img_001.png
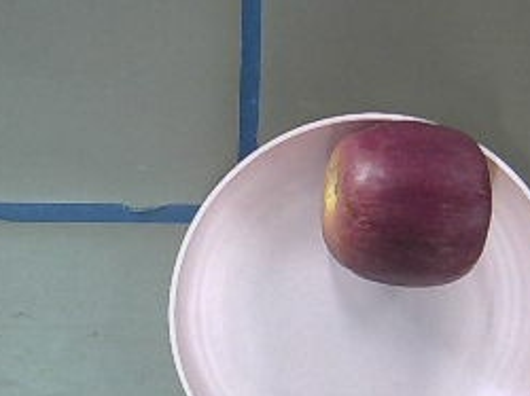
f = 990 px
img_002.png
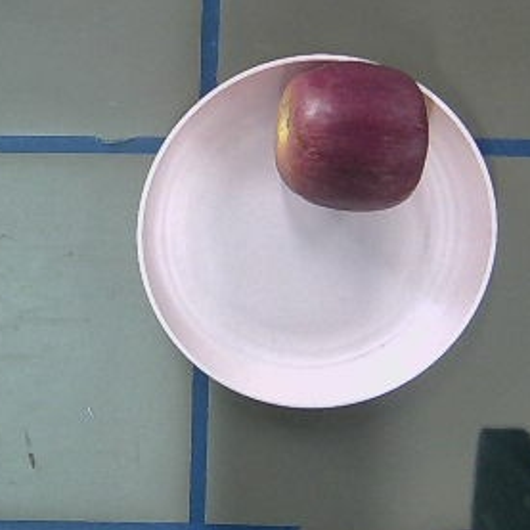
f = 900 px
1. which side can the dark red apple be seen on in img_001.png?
Right
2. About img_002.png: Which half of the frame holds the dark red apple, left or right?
Right
